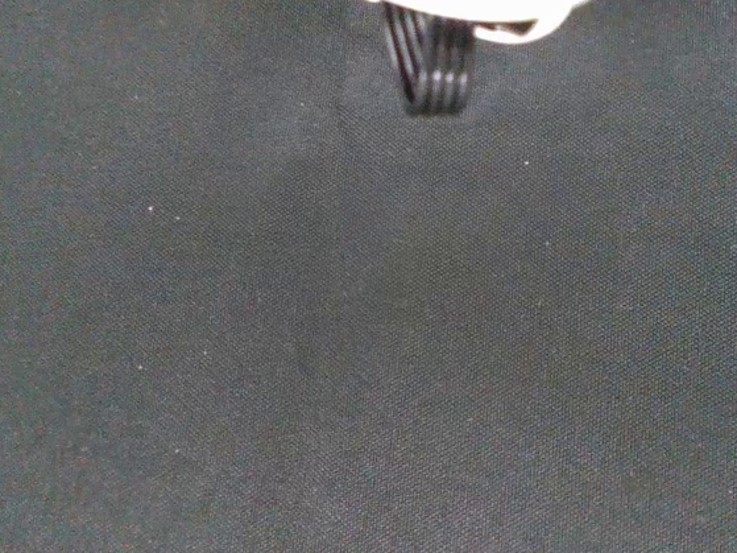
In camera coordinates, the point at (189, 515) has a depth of 18.1cm.
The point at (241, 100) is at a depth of 19.7cm.
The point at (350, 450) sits 17.9cm from the camera.
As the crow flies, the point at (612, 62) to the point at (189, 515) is 14.2cm.
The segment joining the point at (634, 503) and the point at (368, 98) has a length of 11.0cm.
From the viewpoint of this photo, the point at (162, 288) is 19.1cm away.
